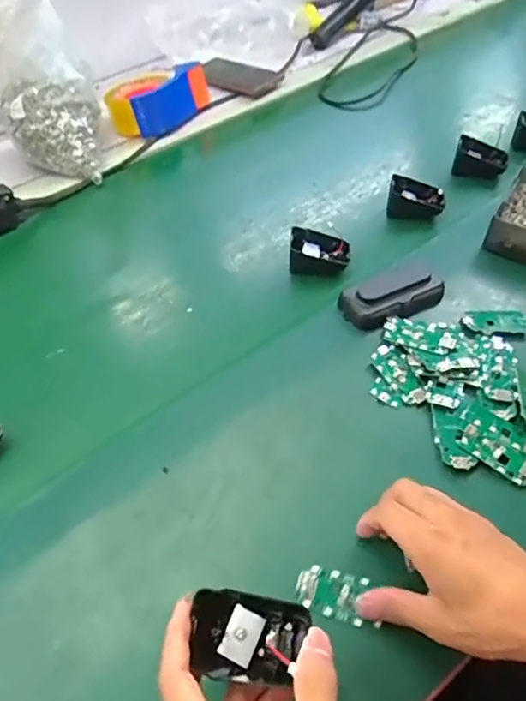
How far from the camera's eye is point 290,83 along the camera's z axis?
935 mm

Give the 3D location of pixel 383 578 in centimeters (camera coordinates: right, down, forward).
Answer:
(8.8, 16.7, 38.9)

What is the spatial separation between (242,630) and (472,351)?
0.33 metres

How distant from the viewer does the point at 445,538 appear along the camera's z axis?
0.34m

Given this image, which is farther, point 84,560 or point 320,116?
point 320,116

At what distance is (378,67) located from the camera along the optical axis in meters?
0.97

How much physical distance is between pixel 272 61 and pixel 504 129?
1.471 ft

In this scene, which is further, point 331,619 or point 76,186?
point 76,186

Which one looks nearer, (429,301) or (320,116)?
(429,301)

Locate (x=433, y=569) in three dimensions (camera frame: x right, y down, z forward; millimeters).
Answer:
(108, 138, 335)

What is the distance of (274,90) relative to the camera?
89.2 cm

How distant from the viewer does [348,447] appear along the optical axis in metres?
0.47

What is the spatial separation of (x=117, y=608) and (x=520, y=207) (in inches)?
23.24

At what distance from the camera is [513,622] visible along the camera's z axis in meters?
0.31

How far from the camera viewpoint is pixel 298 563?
411 millimetres

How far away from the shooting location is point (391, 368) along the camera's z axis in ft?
1.65

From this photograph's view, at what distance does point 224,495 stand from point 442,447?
18.8cm

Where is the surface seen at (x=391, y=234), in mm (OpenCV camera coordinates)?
(158, -143, 655)

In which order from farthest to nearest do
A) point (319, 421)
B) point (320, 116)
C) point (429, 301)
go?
point (320, 116) > point (429, 301) > point (319, 421)

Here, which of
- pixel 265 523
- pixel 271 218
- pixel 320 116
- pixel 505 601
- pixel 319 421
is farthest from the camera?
pixel 320 116

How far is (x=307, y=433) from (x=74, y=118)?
551 millimetres

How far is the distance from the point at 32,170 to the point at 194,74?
0.28 metres

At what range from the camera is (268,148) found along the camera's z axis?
905mm
